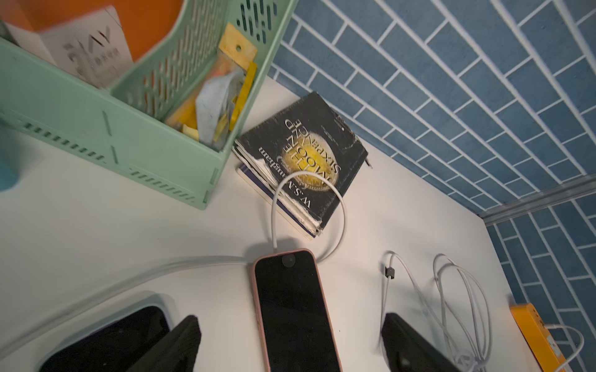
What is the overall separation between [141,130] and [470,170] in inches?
26.40

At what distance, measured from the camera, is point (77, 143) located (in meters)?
0.174

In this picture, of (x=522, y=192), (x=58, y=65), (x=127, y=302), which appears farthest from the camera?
(x=522, y=192)

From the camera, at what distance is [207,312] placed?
18.8cm

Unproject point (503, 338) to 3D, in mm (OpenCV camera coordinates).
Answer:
(431, 262, 420)

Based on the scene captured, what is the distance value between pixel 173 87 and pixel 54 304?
20.4cm

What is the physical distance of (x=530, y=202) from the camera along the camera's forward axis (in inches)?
22.26

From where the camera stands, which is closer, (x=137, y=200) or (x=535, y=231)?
(x=137, y=200)

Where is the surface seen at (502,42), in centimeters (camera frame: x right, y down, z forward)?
(32.1, -22.5, 31.9)

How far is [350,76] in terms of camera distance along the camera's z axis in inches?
15.28

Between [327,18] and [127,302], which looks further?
[327,18]

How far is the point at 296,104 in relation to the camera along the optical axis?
333 mm

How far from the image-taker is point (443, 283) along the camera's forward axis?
388mm

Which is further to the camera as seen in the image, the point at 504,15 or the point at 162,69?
the point at 504,15

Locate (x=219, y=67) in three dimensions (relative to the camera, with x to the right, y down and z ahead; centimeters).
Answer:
(-10.1, -17.4, 29.3)

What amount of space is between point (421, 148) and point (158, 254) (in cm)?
54.7

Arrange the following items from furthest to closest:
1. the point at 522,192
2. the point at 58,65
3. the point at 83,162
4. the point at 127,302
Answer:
the point at 522,192, the point at 83,162, the point at 127,302, the point at 58,65

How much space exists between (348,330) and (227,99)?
300 millimetres

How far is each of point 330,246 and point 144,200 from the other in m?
0.223

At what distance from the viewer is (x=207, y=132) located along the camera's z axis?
23.8cm

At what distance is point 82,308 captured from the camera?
0.151m

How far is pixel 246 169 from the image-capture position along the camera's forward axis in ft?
0.860

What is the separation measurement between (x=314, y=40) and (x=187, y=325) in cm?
40.7
